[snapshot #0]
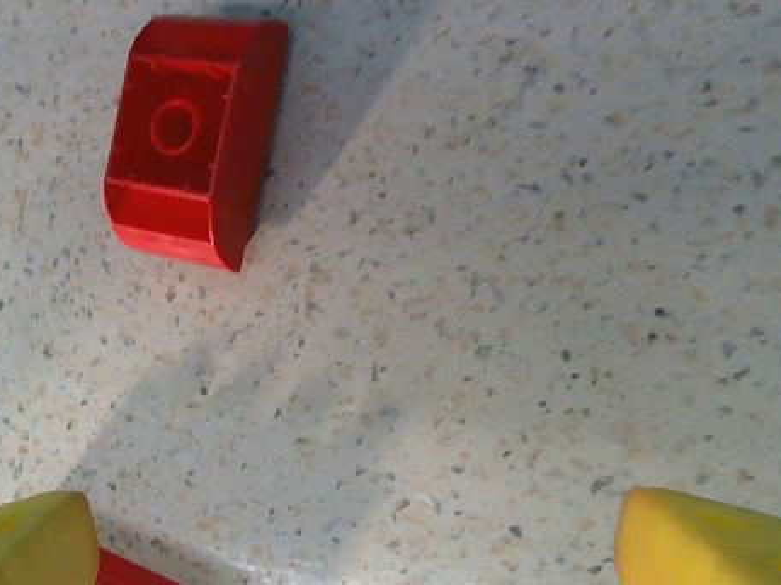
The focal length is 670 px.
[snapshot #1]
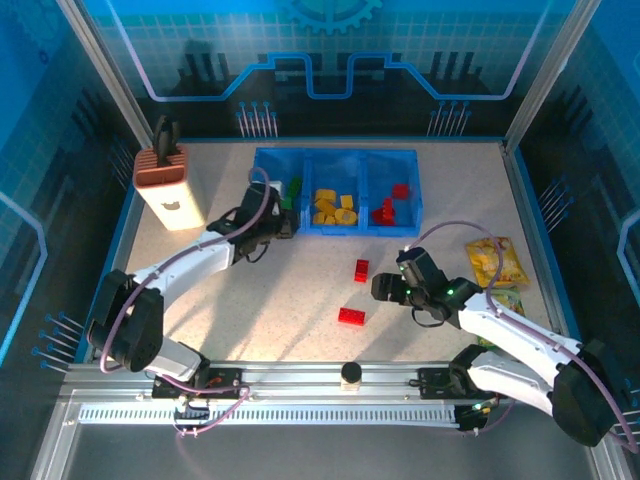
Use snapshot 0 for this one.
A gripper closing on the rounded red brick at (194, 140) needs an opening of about 3.8cm.
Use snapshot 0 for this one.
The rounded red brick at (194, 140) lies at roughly 15.4cm from the camera.
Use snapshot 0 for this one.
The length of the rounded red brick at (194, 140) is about 5.7cm.
